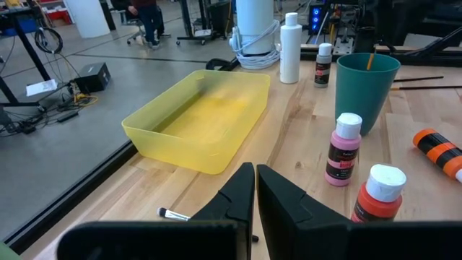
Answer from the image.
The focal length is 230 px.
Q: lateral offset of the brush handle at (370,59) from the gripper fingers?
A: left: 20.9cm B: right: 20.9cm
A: B
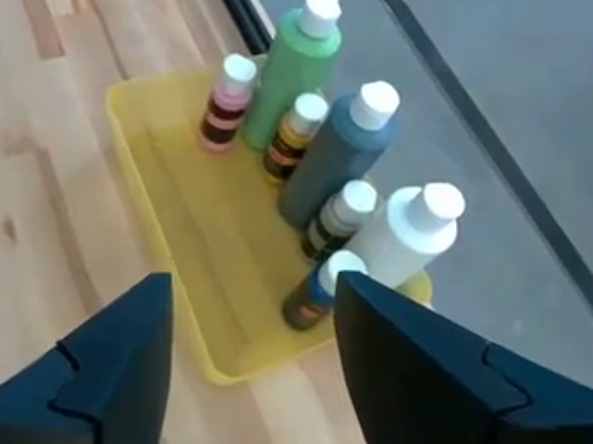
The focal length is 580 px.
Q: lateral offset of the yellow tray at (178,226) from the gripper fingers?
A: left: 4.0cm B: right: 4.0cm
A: A
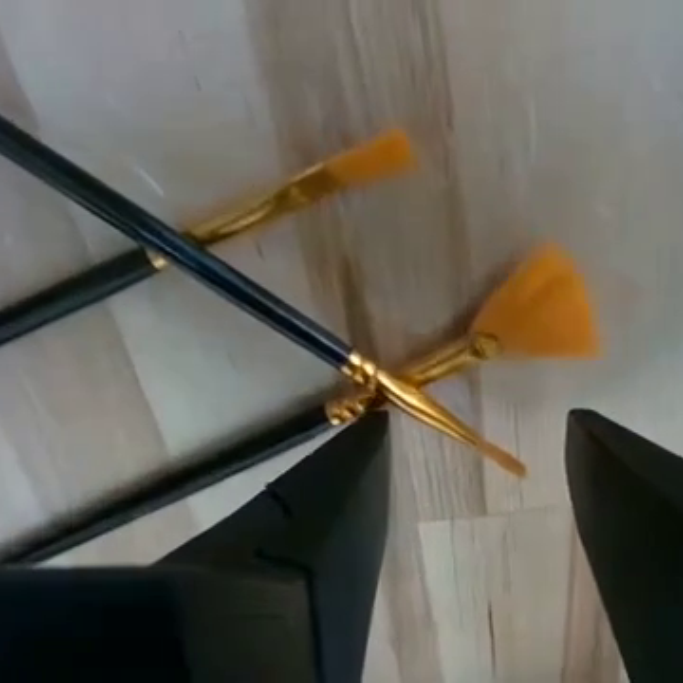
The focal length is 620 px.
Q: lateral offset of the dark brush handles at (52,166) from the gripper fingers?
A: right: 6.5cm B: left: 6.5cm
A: B
